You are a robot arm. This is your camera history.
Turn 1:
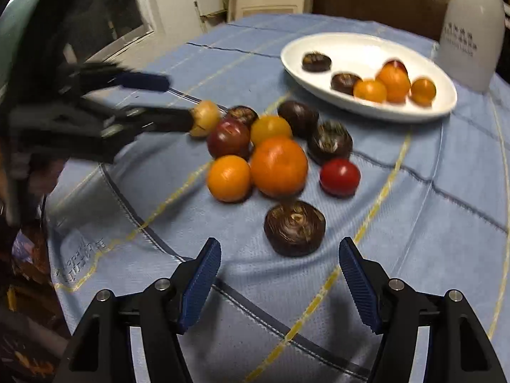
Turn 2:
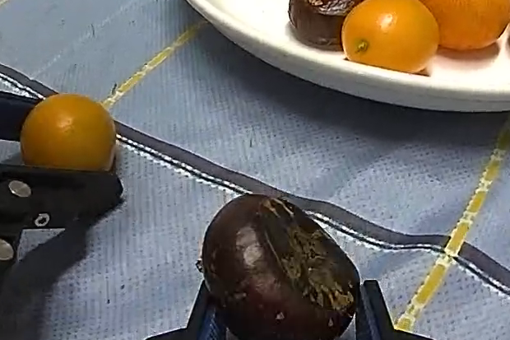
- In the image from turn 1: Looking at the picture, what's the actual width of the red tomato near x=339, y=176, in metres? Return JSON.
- {"answer_m": 0.032}
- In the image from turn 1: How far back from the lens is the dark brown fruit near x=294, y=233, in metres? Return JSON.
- {"answer_m": 0.137}
